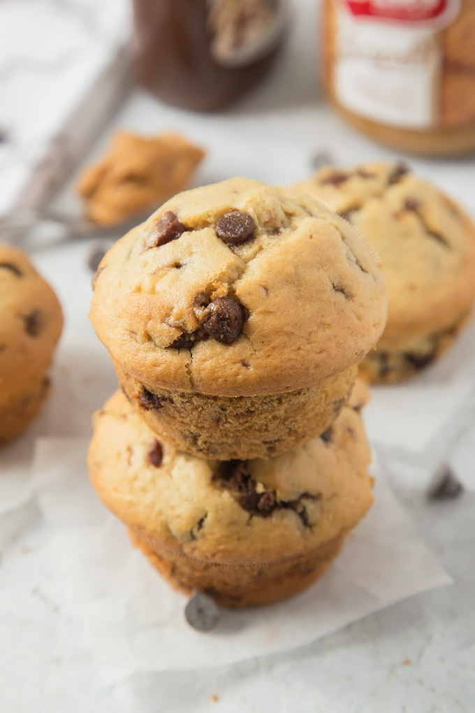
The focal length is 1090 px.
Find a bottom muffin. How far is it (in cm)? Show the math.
Location: (232, 505)
Edge pixels: (94, 486), (359, 520)
Span in the image = √((359 − 94)² + (520 − 486)²) = 267 px
Actual span ≈ 7.6 cm
Depth = focal length × actual span / span in the image = 1090 × 7.6 / 267 = 31.0 cm
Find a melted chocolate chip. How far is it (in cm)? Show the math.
Location: (254, 498)
Edge pixels: (216, 472), (309, 523)
Span in the image = √((309 − 216)² + (523 − 472)²) = 106 px
Actual span ≈ 2.9 cm
Depth = focal length × actual span / span in the image = 1090 × 2.9 / 106 = 29.8 cm
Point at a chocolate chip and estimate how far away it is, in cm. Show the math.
Location: (224, 320)
Edge pixels: (222, 344), (225, 297)
Span in the image = √((225 − 222)² + (344 − 297)²) = 47 px
Actual span ≈ 1.1 cm
Depth = focal length × actual span / span in the image = 1090 × 1.1 / 47 = 25.5 cm
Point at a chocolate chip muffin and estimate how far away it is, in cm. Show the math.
Location: (238, 317)
Edge pixels: (107, 347), (383, 283)
Span in the image = √((383 − 107)² + (347 − 283)²) = 283 px
Actual span ≈ 7.0 cm
Depth = focal length × actual span / span in the image = 1090 × 7.0 / 283 = 27.0 cm
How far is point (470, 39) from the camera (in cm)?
42.3
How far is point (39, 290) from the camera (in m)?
0.368
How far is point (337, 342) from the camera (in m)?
0.267
